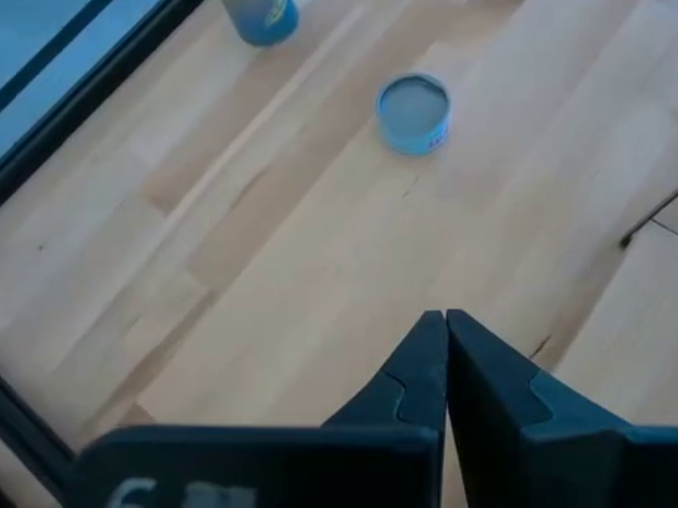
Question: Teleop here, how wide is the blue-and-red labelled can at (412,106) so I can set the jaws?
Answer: 2.5 in

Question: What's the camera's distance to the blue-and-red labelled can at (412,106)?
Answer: 16.5 in

